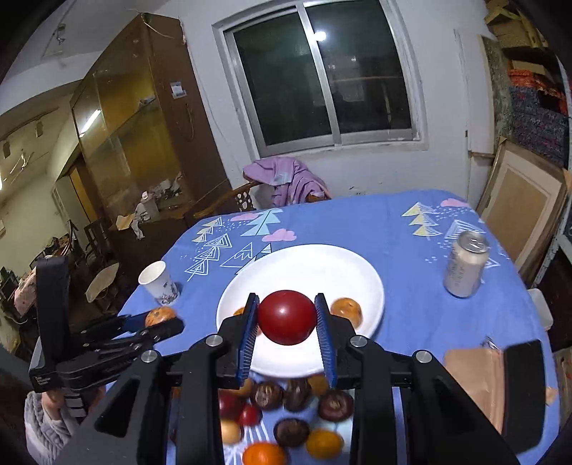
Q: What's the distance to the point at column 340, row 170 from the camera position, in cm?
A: 132.5 cm from the camera.
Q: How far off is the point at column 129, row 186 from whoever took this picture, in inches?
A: Approximately 55.0 in.
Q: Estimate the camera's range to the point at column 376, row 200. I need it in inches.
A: Close to 21.9 in.
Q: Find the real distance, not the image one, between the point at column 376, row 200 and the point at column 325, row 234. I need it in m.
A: Somewhere around 0.193 m.
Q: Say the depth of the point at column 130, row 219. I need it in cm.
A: I'd estimate 134.2 cm.
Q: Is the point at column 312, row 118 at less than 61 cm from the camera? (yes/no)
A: no
